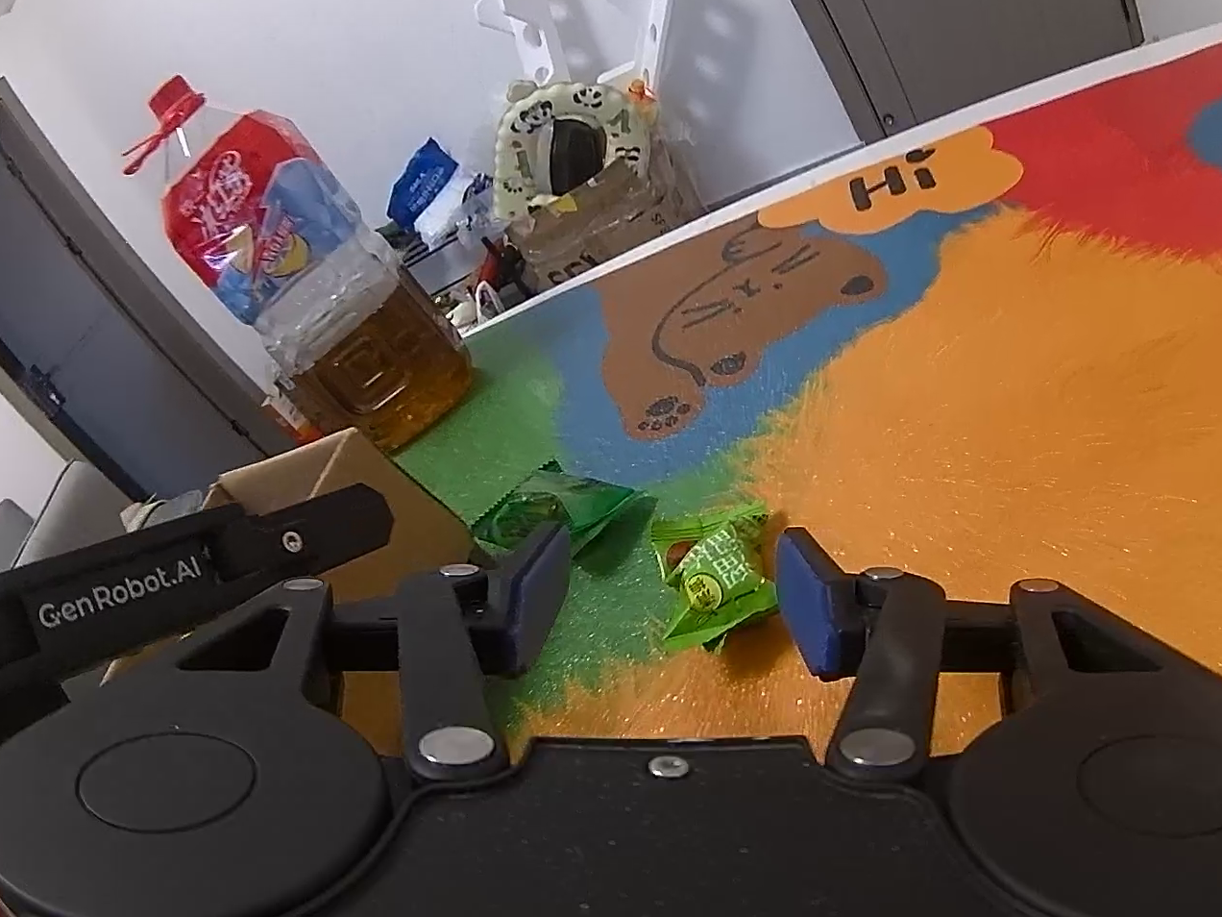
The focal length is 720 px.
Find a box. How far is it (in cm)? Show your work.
Pixel: (613, 212)
Edges: (522, 254), (686, 174)
Apparent span = √((686 - 522)² + (254 - 174)²) = 182 px
Physical span ≈ 44.8 cm
Depth = focal length · physical span / apparent span = 720 · 44.8 / 182 = 177.2 cm
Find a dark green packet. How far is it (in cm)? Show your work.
Pixel: (549, 495)
Edges: (527, 477), (584, 545)
Apparent span = √((584 - 527)² + (545 - 477)²) = 89 px
Physical span ≈ 3.8 cm
Depth = focal length · physical span / apparent span = 720 · 3.8 / 89 = 30.7 cm
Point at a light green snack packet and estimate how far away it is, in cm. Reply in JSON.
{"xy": [709, 559], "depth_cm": 22.6}
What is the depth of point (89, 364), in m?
2.250
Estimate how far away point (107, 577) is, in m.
0.087
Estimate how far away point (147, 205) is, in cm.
213.9
